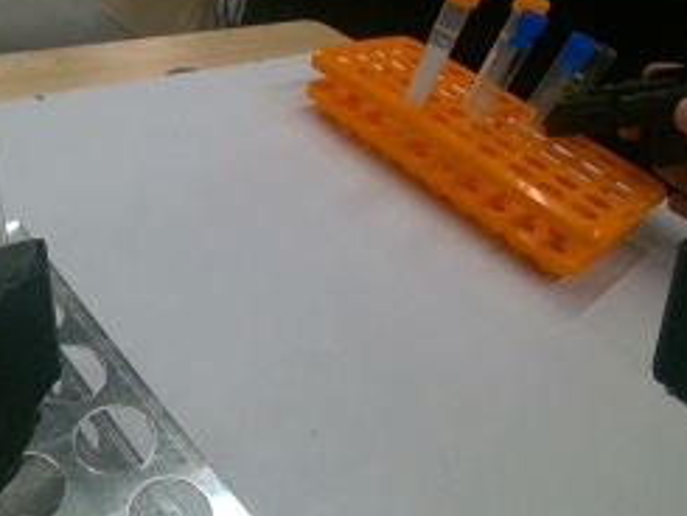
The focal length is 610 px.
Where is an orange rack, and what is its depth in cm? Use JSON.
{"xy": [556, 197], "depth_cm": 36.2}
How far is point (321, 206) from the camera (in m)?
0.38
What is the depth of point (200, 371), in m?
0.26
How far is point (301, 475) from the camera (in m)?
0.23
